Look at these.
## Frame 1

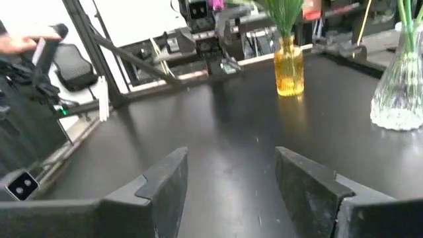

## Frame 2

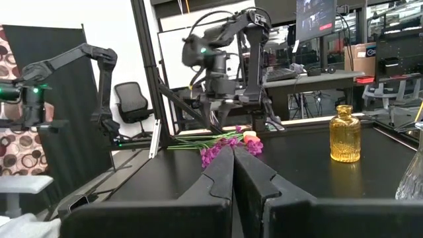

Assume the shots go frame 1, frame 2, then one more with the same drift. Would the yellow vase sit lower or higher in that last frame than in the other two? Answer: lower
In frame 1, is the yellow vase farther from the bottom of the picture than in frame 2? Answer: yes
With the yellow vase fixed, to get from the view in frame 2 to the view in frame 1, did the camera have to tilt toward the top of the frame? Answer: no
